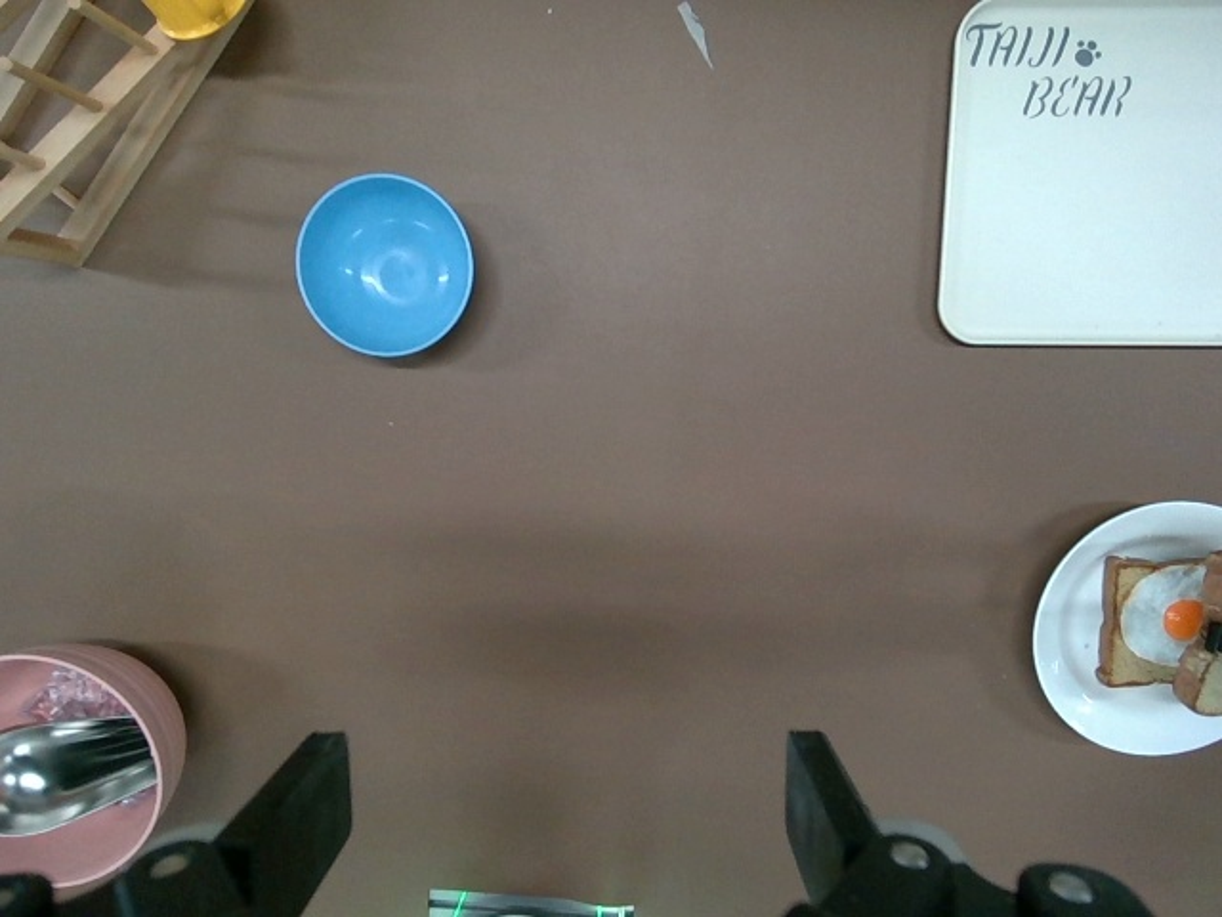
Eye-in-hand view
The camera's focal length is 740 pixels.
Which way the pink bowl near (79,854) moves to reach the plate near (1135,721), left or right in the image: right.
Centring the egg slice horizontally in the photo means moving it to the left.
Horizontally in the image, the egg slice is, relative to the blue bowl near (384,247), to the right.
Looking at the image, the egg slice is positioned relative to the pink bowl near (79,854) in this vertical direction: up.
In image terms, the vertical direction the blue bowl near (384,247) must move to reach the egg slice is down.
